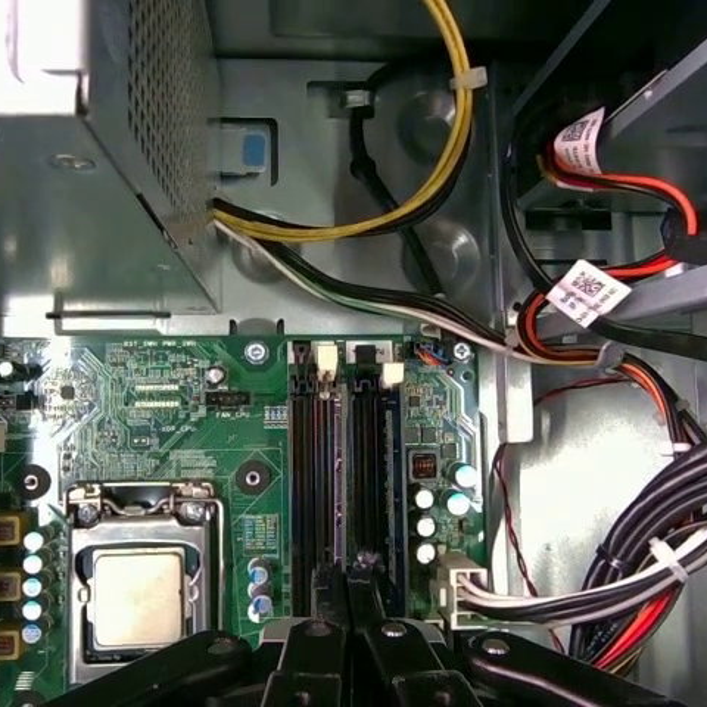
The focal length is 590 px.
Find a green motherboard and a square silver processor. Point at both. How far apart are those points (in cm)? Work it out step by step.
Green motherboard: at (47, 492), depth ≈ 19.8 cm
Square silver processor: at (139, 582), depth ≈ 19.3 cm
Gap across the image ≈ 4.3 cm
Depth gap = 19.8 - 19.3 = 0.5 cm
Straight-line distance = √(gap across the image² + depth gap²) = √(4.3² + 0.5²) = 4.3 cm
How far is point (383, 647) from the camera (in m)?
0.095
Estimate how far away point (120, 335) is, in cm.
20.4
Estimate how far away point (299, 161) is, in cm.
22.2
